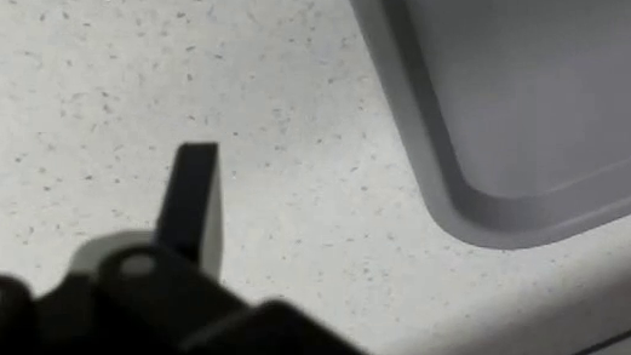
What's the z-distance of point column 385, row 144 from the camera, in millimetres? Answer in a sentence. Point column 385, row 144 lies at roughly 388 millimetres from the camera.
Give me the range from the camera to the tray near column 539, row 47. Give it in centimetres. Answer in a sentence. Along the camera's viewing axis, the tray near column 539, row 47 is 37 centimetres out.
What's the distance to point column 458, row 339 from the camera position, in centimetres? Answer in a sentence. The z-distance from the camera to point column 458, row 339 is 50 centimetres.
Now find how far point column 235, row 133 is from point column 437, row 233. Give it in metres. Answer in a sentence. A straight line from point column 437, row 233 to point column 235, row 133 would be 0.12 metres long.
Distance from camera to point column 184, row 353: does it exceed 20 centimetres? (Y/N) N
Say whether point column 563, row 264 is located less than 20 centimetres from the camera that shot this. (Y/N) N
